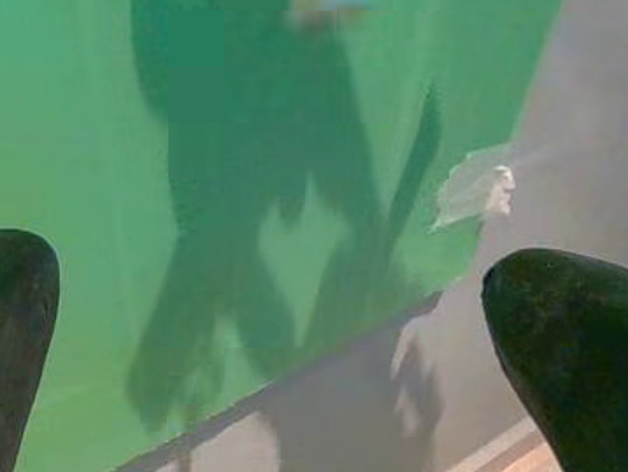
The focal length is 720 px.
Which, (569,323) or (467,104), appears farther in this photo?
(467,104)

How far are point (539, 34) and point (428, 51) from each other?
66mm

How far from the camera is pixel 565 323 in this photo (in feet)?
0.290

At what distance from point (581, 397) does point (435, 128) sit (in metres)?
0.235

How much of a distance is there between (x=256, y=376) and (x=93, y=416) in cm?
9.3

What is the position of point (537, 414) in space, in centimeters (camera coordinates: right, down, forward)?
(2.8, 2.3, 9.5)

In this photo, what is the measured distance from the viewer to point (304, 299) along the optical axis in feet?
1.122

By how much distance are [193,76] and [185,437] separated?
0.784 ft

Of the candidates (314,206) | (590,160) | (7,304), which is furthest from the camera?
(590,160)

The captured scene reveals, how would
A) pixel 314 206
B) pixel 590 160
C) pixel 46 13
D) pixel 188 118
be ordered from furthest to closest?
1. pixel 590 160
2. pixel 314 206
3. pixel 188 118
4. pixel 46 13

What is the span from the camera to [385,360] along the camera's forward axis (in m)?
0.492

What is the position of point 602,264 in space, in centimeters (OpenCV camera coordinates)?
(3.5, 0.3, 9.2)

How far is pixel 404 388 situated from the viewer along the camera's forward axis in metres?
0.559

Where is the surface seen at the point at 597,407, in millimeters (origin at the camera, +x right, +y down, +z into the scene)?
(31, 19, 83)

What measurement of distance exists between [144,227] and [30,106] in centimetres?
6.8

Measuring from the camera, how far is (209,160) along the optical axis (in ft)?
0.770

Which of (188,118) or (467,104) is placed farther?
(467,104)

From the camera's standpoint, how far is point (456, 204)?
0.374 meters

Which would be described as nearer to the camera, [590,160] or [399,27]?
[399,27]

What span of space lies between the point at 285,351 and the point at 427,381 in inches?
9.65

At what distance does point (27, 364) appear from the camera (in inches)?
3.30

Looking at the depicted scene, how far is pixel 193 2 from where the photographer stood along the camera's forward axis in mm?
191

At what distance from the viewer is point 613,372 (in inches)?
3.19
